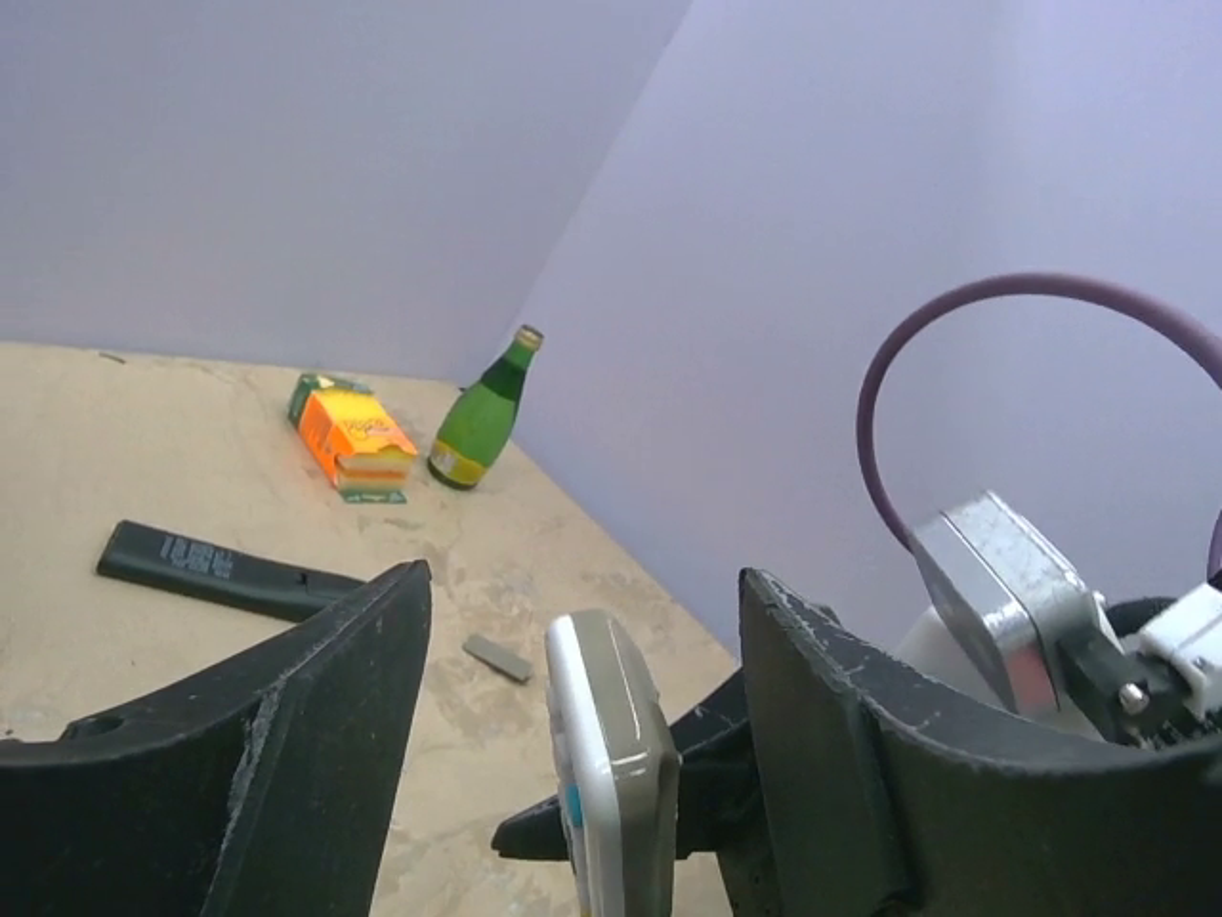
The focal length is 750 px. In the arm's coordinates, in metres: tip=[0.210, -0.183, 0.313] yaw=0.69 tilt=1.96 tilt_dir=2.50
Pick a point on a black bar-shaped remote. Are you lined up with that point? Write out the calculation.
Black bar-shaped remote: at (142, 554)
Going straight down, the gripper lands at: (555, 627)
Offset right in the image ≈ -0.176 m
Offset up in the image ≈ 0.288 m
Image right, in the arm's axes = (cos(yaw), sin(yaw)) = (cos(0.69), sin(0.69)) = (0.771, 0.637)
Image up, in the arm's axes = (-sin(yaw), cos(yaw)) = (-0.637, 0.771)
Move = offset right × image right + offset up × image up = -0.176 × (0.771, 0.637) + 0.288 × (-0.637, 0.771) = (-0.319, 0.110) m
Goal = tip + move = (0.210, -0.183) + (-0.319, 0.110) = (-0.109, -0.073) m
Distance to move = √((-0.319)² + 0.110²) = 0.337 m
Lined up (within 0.02 m)? 0.337 ≥ 0.02, so no
